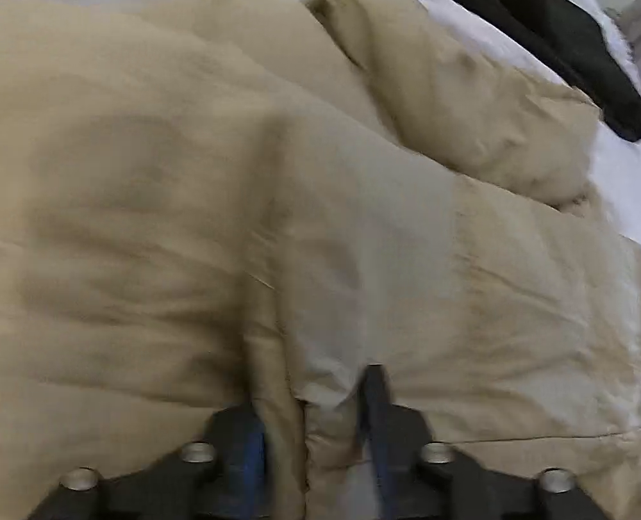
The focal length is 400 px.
**Please report the distance between the lens and the spot at (122, 251).**
10.3 centimetres

**Calculate the distance from the spot at (501, 132) to the spot at (302, 422).**
19.2 centimetres

**depth from camera for the beige quilted coat at (200, 196)
Answer null if you can't see it.**
10.9 centimetres

